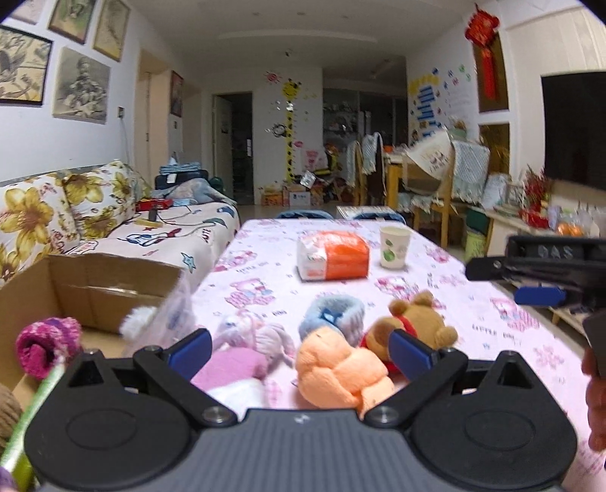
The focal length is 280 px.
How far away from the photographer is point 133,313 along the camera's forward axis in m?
0.221

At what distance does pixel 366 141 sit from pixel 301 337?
2167 millimetres

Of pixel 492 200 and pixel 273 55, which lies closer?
pixel 492 200

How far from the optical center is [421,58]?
7.375 feet

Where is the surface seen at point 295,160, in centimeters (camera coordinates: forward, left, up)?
(377.5, 8.3, 146.9)

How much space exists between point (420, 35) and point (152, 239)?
9.926 feet

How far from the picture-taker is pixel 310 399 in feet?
0.673

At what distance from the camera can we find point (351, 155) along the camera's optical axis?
249.3 centimetres

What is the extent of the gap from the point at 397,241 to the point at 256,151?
3.681 metres

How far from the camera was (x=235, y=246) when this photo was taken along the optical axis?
64.9 cm

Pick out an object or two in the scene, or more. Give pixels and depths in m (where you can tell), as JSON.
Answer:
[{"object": "paper cup", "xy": [393, 248], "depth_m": 0.497}, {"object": "white fluffy ball", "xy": [138, 324]}, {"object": "magenta knit toy", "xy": [47, 346]}, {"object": "red scarf", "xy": [412, 329]}, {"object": "orange plush", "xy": [340, 371], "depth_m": 0.198}, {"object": "pale rabbit", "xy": [257, 335], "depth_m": 0.252}]

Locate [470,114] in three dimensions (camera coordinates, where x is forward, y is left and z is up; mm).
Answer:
(1730, -1354, 1212)

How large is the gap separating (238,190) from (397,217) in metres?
3.903

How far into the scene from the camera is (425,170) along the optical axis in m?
1.685

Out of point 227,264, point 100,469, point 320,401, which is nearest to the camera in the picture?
point 100,469

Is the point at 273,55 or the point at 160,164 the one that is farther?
the point at 273,55

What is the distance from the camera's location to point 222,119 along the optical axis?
3800mm

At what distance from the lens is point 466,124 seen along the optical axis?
1813 millimetres
